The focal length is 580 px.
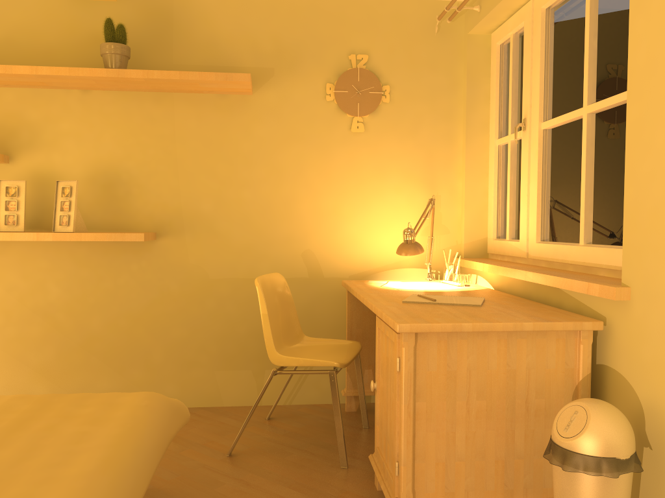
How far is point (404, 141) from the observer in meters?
3.27

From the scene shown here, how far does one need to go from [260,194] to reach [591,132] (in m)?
1.71

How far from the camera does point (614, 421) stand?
60.8 inches

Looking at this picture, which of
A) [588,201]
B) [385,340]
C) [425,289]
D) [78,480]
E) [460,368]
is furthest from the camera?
[425,289]

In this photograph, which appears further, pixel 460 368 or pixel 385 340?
pixel 385 340

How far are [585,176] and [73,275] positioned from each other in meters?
2.57

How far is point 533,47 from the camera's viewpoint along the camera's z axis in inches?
106

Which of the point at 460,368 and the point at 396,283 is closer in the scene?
the point at 460,368

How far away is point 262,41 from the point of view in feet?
10.4

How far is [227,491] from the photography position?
2200 mm

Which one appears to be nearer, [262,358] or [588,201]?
[588,201]

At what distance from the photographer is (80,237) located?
2816mm

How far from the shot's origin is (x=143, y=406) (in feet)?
6.18

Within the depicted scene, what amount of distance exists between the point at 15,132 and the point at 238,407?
6.23 feet

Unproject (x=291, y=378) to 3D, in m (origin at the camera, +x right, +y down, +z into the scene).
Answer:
(-0.21, 0.67, 2.99)

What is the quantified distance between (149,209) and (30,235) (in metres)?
0.60

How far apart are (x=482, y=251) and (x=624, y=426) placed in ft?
5.92

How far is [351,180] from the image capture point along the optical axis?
10.7 feet

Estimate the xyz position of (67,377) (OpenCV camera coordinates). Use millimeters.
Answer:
(-1438, 700, 3129)

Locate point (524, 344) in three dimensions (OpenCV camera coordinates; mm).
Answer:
(622, 310, 1866)

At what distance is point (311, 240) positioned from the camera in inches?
127

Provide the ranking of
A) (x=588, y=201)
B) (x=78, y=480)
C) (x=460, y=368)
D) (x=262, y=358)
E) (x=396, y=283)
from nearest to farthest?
(x=78, y=480), (x=460, y=368), (x=588, y=201), (x=396, y=283), (x=262, y=358)

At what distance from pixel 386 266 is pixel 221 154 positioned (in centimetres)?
112
